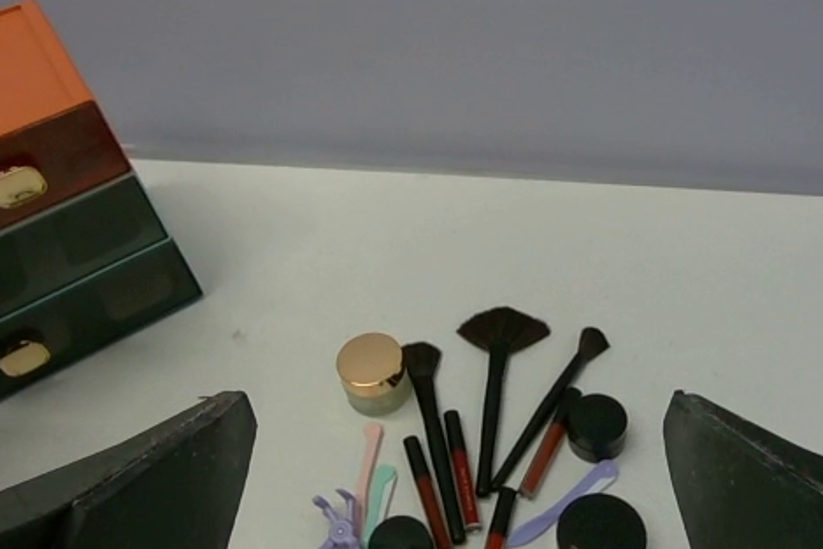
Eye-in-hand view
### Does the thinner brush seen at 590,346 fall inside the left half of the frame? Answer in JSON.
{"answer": "no"}

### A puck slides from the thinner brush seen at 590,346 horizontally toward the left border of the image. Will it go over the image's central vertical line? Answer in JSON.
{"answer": "yes"}

